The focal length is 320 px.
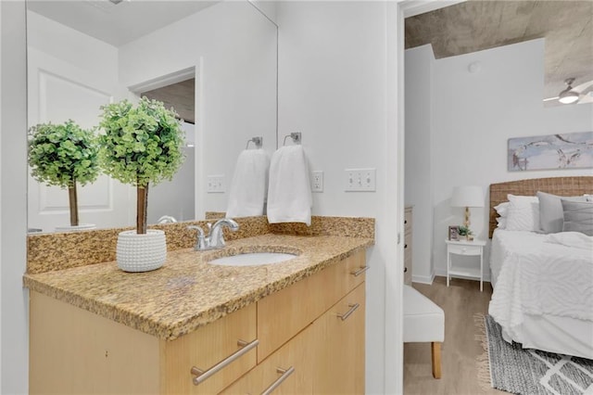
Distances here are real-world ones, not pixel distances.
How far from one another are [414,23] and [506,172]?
6.70 ft

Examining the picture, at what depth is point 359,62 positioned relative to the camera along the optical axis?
5.14 ft

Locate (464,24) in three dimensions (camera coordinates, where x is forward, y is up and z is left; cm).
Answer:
(326, 178, -174)

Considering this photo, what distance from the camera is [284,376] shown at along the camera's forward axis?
2.76 ft

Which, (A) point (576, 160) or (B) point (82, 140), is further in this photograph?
(A) point (576, 160)

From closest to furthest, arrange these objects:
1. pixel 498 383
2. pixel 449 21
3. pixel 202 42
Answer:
pixel 202 42 → pixel 498 383 → pixel 449 21

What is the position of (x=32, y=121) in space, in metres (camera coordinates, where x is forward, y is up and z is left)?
(0.86, 0.21, 0.72)

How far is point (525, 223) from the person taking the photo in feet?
11.0

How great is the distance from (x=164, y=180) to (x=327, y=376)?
93cm

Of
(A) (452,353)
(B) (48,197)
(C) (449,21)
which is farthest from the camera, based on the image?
(C) (449,21)

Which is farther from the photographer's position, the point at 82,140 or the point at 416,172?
the point at 416,172

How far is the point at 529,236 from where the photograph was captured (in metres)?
2.97

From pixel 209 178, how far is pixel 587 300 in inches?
94.4

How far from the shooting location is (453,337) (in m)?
2.38

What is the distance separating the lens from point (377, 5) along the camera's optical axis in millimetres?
1510

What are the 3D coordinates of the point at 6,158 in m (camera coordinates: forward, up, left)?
(0.80, 0.10, 0.73)

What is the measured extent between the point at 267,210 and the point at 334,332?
787 mm

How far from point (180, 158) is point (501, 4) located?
336 cm

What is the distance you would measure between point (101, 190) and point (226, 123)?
2.38ft

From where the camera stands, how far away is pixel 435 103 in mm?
4109

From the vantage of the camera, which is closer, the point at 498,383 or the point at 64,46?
the point at 64,46

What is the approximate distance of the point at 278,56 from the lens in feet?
5.98

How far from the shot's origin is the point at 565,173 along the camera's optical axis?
11.5 ft
